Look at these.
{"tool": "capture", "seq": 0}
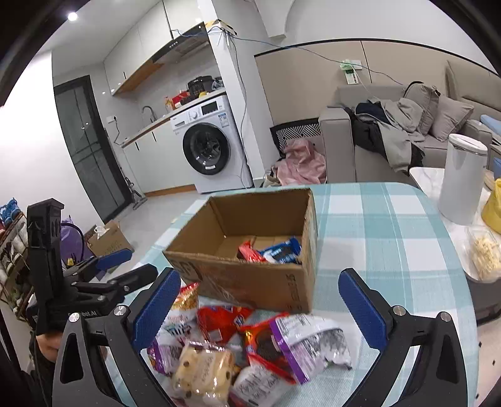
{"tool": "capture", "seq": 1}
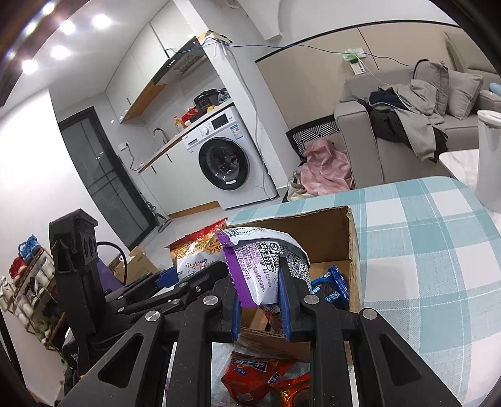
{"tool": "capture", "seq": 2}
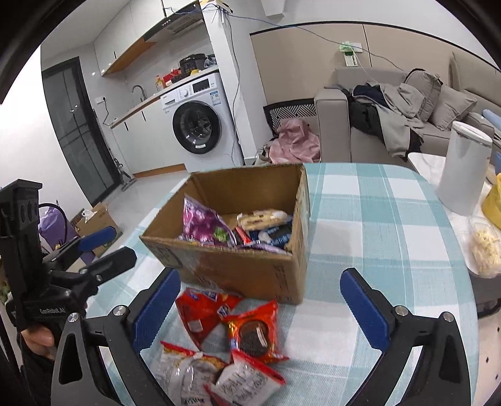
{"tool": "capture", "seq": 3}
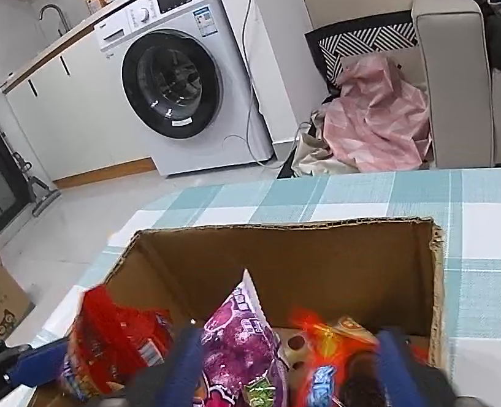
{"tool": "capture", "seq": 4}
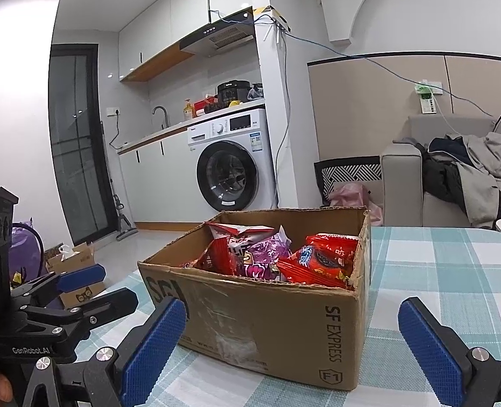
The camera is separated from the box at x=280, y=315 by 0.17 m.
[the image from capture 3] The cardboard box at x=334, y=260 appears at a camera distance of 0.22 m.
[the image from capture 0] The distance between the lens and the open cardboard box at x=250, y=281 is 0.23 m.
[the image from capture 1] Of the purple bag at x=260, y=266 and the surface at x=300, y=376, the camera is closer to the purple bag at x=260, y=266.
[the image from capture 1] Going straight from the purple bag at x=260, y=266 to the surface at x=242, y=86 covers 1.89 m.
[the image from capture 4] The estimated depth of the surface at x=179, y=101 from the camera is 3.28 m.
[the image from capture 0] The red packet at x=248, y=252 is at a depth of 0.30 m.
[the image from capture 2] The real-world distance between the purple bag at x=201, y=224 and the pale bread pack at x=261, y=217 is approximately 0.09 m.
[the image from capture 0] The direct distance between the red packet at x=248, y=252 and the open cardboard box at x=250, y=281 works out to 0.08 m.
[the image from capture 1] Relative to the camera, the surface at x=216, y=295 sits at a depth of 0.09 m.
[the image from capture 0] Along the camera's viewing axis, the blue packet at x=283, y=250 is 0.31 m out.
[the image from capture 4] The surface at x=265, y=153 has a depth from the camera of 1.95 m.
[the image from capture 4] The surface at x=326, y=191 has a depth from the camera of 2.53 m.
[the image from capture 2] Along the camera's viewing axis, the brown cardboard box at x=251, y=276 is 0.20 m out.
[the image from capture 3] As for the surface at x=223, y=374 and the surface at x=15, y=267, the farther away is the surface at x=15, y=267.
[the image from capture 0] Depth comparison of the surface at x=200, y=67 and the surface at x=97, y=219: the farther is the surface at x=200, y=67.
